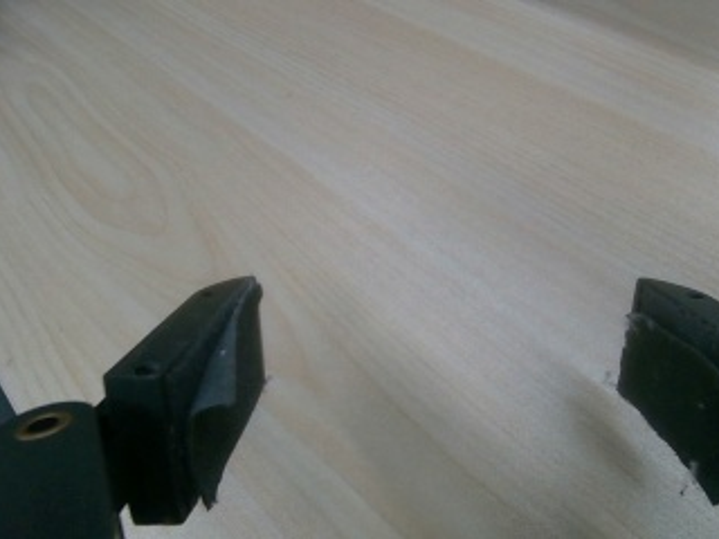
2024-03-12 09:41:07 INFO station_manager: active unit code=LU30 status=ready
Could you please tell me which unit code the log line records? The log line records the unit code LU30.
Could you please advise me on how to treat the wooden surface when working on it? Avoid scratching it.
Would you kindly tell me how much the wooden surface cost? I'm afraid I can't tell the price of the wooden surface from a photo.
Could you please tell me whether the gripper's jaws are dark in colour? Yes, the gripper's jaws are dark.
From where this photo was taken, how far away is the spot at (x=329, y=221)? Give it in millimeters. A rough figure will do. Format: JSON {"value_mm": 153}
